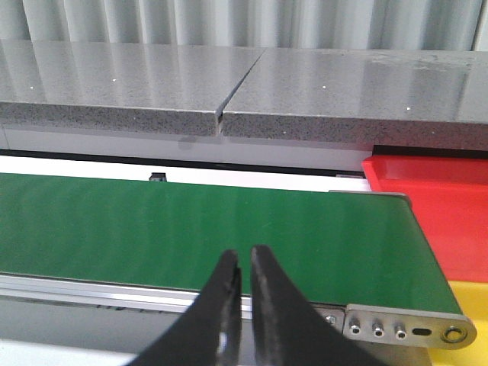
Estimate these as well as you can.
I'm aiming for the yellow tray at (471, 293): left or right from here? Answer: Right
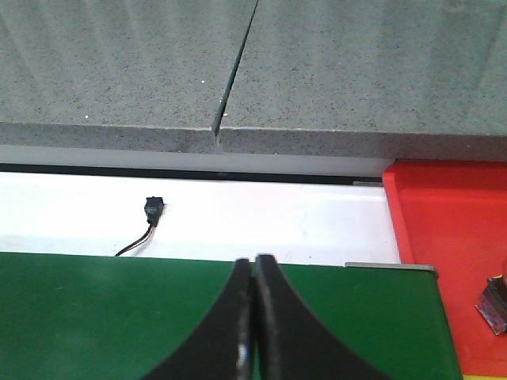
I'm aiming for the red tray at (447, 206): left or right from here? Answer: Right
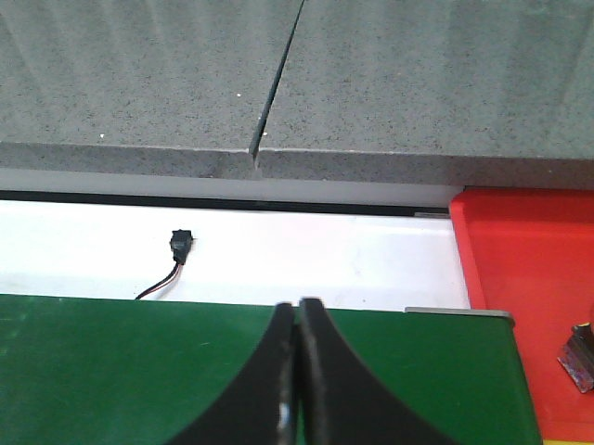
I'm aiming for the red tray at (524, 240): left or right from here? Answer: Right
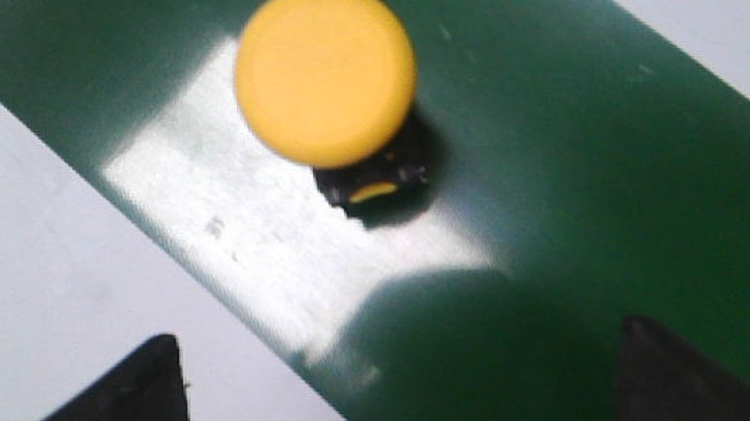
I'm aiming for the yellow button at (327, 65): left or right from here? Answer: Left
